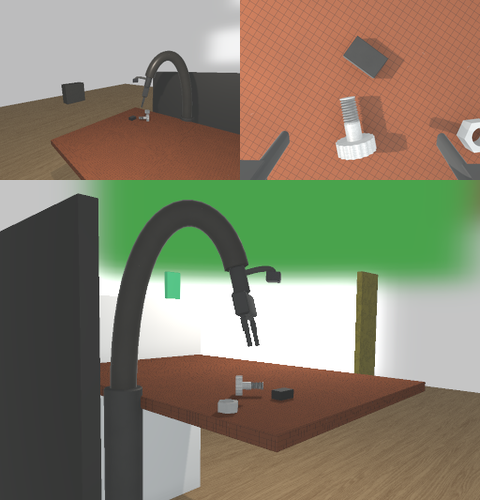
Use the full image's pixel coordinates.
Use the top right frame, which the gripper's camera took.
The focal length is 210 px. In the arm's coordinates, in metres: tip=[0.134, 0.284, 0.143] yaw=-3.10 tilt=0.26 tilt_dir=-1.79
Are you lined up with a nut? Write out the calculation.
Nut: at (467, 134)
Going straight down, the gripper lands at: (356, 112)
Gap right in the image ≈ 0.140 m
Gap up in the image ≈ -0.024 m
Image right, in the arm's axes = (cos(yaw), sin(yaw)) = (cos(-3.10), sin(-3.10)) = (-0.999, -0.042)
Image up, in the arm's axes = (-sin(yaw), cos(yaw)) = (0.042, -0.999)
Move = gap right * image right + gap up * image up = 0.140 * (-0.999, -0.042) + (-0.024) * (0.042, -0.999) = (-0.141, 0.018) m
Goal = tip + move = (0.134, 0.284) + (-0.141, 0.018) = (-0.007, 0.302) m
Length of the move = sqrt((-0.141)^2 + 0.018^2) = 0.142 m
Lined up (within 0.02 m)? 0.142 >= 0.02, so no
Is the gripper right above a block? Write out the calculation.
Block: at (365, 57)
Going straight down, the gripper lands at: (356, 112)
Gap right in the image ≈ 0.009 m
Gap up in the image ≈ 0.072 m
Image right, in the arm's axes = (cos(yaw), sin(yaw)) = (cos(-3.10), sin(-3.10)) = (-0.999, -0.042)
Image up, in the arm's axes = (-sin(yaw), cos(yaw)) = (0.042, -0.999)
Move = gap right * image right + gap up * image up = 0.009 * (-0.999, -0.042) + 0.072 * (0.042, -0.999) = (-0.006, -0.072) m
Goal = tip + move = (0.134, 0.284) + (-0.006, -0.072) = (0.128, 0.212) m
Length of the move = sqrt((-0.006)^2 + (-0.072)^2) = 0.072 m
Lined up (within 0.02 m)? 0.072 >= 0.02, so no
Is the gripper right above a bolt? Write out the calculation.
Bolt: at (354, 134)
Going straight down, the gripper lands at: (356, 112)
Gap right in the image ≈ -0.005 m
Gap up in the image ≈ -0.020 m
Image right, in the arm's axes = (cos(yaw), sin(yaw)) = (cos(-3.10), sin(-3.10)) = (-0.999, -0.042)
Image up, in the arm's axes = (-sin(yaw), cos(yaw)) = (0.042, -0.999)
Move = gap right * image right + gap up * image up = -0.005 * (-0.999, -0.042) + (-0.020) * (0.042, -0.999) = (0.004, 0.020) m
Goal = tip + move = (0.134, 0.284) + (0.004, 0.020) = (0.138, 0.304) m
Length of the move = sqrt(0.004^2 + 0.020^2) = 0.02040 m
Lined up (within 0.02 m)? 0.02040 >= 0.02, so no
